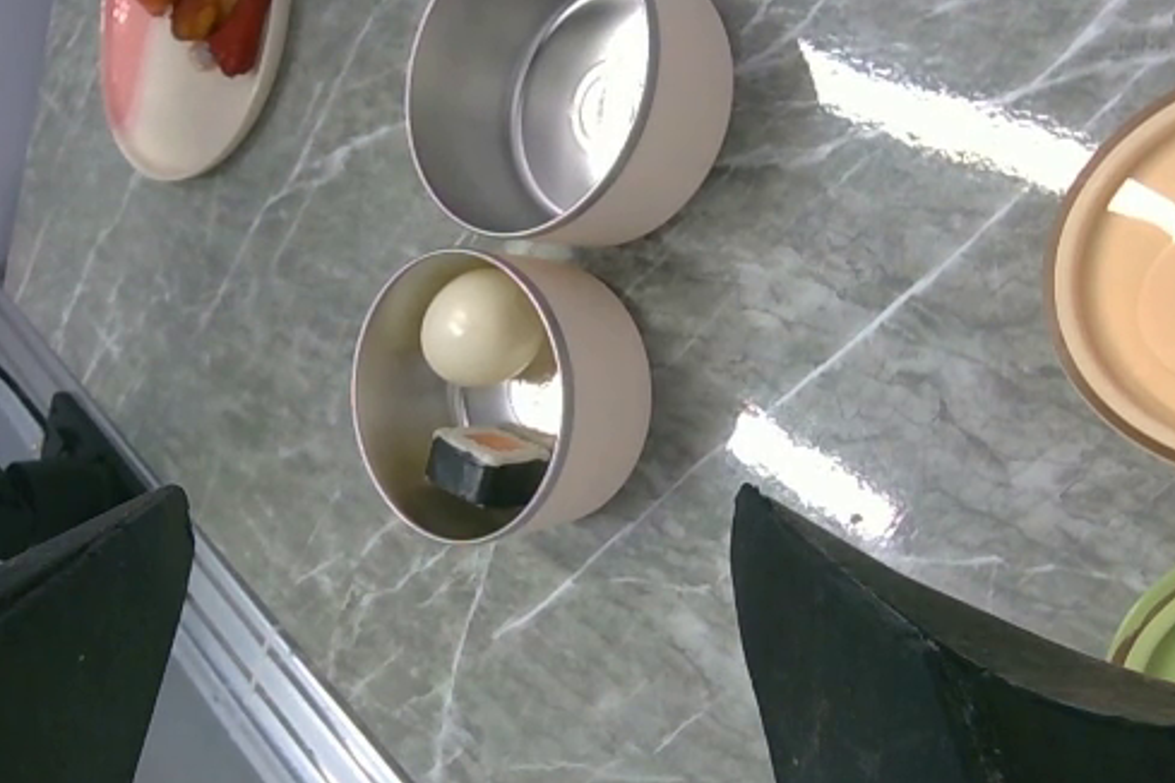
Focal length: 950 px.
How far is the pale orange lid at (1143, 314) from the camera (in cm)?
26.1
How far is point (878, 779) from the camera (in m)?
0.09
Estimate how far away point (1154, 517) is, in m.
0.27
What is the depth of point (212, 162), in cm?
56.7
